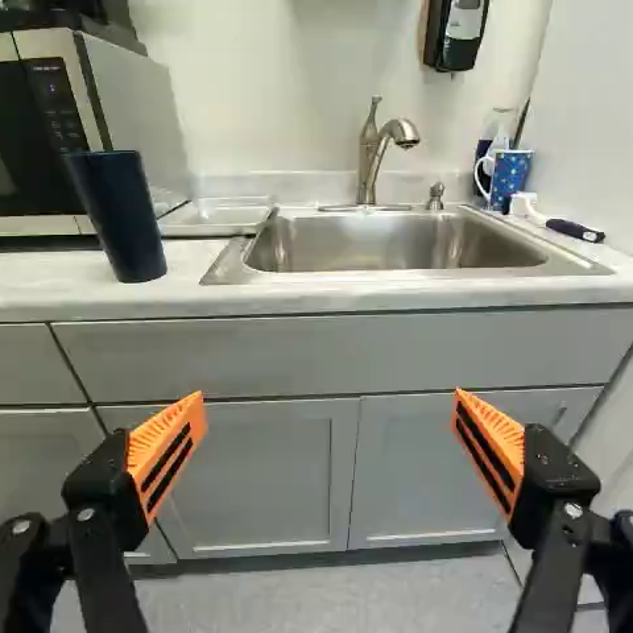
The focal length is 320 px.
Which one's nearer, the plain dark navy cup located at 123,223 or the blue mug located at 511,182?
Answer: the plain dark navy cup
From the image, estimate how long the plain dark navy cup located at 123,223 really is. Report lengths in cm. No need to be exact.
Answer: 17cm
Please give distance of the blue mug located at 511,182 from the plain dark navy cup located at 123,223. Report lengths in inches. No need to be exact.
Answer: 34in
